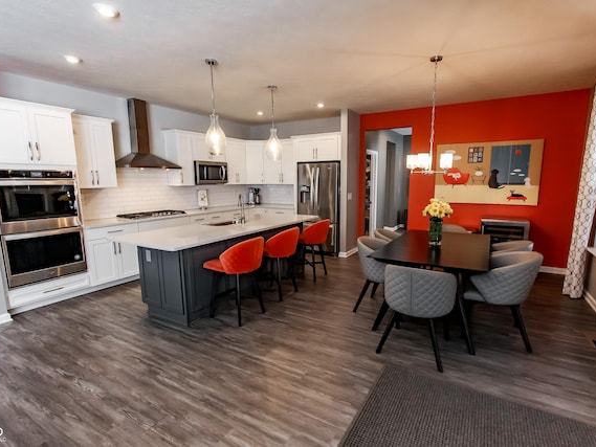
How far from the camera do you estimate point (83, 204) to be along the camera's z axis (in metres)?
4.53

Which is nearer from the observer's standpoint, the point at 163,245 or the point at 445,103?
the point at 163,245

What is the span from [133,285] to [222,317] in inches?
76.5

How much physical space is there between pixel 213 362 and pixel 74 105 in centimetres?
401

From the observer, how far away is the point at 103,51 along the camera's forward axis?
9.85 ft

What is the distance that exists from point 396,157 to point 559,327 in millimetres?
6403

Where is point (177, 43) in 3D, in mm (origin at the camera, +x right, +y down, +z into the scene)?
(-1076, -1617, 2791)

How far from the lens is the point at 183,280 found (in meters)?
3.12

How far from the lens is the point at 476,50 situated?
9.48 ft

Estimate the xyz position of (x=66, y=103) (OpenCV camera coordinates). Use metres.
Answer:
(-3.10, -1.61, 4.22)

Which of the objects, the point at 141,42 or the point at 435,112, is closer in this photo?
the point at 141,42

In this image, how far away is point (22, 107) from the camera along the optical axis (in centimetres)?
350

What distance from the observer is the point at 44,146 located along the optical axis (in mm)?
3665

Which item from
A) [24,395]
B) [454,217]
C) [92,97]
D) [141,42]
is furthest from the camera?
[454,217]

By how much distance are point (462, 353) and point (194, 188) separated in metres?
5.19

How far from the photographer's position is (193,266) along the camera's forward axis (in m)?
3.20

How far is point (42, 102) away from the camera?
4.01m

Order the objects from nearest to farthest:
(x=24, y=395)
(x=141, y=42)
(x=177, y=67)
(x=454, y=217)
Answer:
(x=24, y=395)
(x=141, y=42)
(x=177, y=67)
(x=454, y=217)

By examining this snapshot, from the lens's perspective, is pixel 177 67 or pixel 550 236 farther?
pixel 550 236

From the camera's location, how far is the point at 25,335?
3.13 metres

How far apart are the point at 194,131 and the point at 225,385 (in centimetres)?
490

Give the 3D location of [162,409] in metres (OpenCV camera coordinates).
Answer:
(-0.90, 1.25, 2.08)

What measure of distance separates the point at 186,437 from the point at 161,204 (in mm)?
4358
